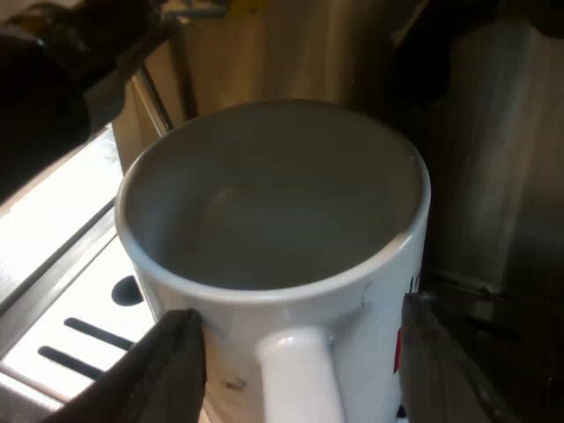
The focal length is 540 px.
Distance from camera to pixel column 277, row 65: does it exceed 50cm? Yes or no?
No

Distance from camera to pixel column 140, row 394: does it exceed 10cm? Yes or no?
No

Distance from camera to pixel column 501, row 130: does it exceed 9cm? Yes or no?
Yes

